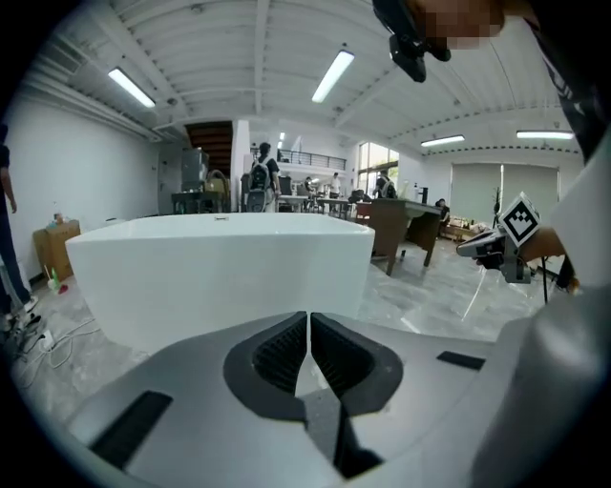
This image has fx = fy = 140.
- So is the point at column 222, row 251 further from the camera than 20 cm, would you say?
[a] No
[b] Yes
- [b] Yes
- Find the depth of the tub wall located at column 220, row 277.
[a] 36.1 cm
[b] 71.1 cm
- [a] 36.1 cm
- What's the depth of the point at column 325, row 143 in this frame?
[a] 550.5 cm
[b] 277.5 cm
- [a] 550.5 cm
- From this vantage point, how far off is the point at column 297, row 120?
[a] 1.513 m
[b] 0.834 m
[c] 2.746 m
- [c] 2.746 m
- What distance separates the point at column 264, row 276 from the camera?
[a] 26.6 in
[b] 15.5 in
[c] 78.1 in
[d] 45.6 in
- [b] 15.5 in
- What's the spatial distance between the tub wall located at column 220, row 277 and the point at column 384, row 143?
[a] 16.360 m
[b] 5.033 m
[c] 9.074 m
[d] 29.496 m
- [b] 5.033 m
